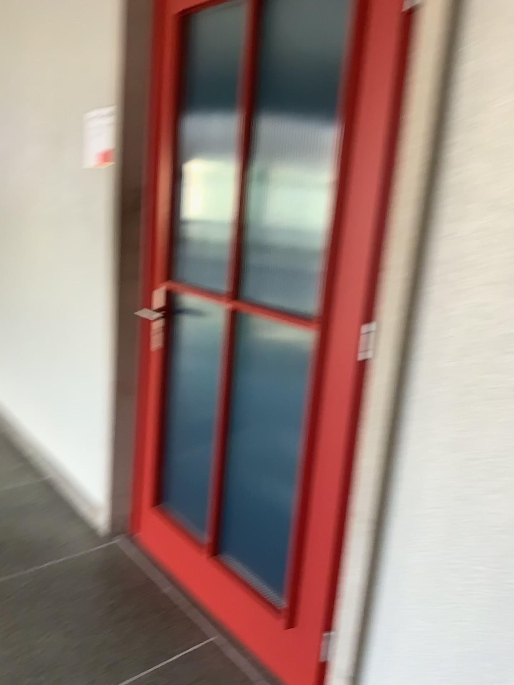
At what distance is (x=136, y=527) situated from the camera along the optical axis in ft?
7.86

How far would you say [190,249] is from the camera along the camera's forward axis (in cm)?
228

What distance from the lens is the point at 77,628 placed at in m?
1.87

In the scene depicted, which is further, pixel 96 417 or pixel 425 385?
pixel 96 417

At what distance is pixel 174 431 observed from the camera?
2438mm

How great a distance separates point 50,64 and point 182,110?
1.00 meters

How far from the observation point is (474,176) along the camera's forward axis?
109 cm

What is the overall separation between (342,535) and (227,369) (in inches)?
24.1

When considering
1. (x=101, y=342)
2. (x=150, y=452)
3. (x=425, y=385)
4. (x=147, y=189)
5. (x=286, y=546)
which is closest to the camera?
(x=425, y=385)

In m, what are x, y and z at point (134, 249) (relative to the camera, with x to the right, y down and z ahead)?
(-0.47, -0.34, 2.15)

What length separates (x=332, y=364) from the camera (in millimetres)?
1480

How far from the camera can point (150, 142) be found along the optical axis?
2.08 metres

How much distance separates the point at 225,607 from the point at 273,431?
71 cm

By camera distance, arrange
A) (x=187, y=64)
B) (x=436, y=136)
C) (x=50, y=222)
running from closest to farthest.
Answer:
(x=436, y=136)
(x=187, y=64)
(x=50, y=222)

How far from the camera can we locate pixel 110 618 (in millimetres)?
1932

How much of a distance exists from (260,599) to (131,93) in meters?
1.79

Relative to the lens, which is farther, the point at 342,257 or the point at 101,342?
the point at 101,342

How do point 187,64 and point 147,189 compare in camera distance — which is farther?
point 147,189

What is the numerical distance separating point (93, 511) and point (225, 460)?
935mm

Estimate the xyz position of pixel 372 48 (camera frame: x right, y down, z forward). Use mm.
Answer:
(261, -670, 1311)

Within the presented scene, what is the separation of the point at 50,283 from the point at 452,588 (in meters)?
2.28

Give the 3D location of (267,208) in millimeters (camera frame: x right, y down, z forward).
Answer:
(28, -390, 1691)

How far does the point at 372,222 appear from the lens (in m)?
1.36
